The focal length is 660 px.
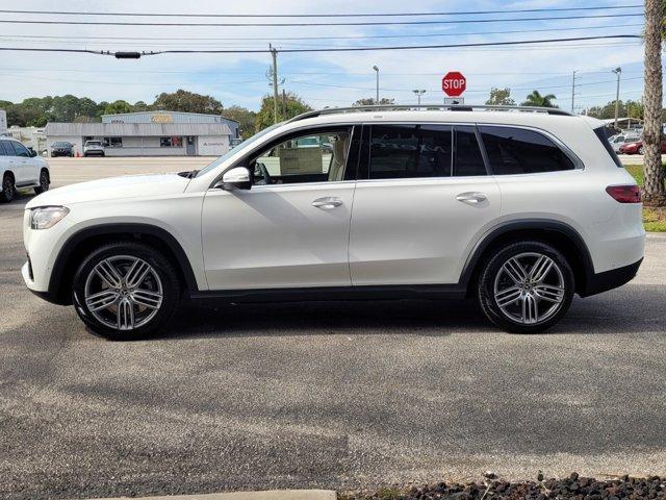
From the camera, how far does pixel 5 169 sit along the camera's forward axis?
686 inches

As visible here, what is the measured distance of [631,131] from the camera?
2251 inches

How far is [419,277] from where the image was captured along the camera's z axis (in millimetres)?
5465

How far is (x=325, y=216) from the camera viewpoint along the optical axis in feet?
17.5

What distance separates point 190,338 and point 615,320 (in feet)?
12.4

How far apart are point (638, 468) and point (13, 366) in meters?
4.17

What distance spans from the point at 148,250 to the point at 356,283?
1.70 metres

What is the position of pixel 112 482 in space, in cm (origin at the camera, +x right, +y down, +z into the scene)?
(-107, 113, 322)

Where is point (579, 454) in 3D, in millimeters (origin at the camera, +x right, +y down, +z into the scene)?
(1301, 1081, 3504)

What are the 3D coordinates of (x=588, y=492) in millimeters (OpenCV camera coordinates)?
(1176, 1114, 3053)

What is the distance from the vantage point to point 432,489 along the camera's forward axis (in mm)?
3111

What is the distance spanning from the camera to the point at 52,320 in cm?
605

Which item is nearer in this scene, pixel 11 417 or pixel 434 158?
pixel 11 417

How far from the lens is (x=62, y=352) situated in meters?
5.14

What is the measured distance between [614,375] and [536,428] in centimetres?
117

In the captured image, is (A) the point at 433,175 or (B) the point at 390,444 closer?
(B) the point at 390,444

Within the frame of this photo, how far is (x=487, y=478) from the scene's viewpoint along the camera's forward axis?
3.25 metres

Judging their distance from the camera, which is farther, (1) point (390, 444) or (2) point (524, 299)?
(2) point (524, 299)

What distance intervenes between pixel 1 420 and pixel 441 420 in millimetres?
2605

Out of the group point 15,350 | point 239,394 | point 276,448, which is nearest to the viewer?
point 276,448

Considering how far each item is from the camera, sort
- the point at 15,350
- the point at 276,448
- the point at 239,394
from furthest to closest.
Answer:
the point at 15,350, the point at 239,394, the point at 276,448

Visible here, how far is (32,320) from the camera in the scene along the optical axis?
606 cm

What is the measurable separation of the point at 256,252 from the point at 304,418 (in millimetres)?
1736
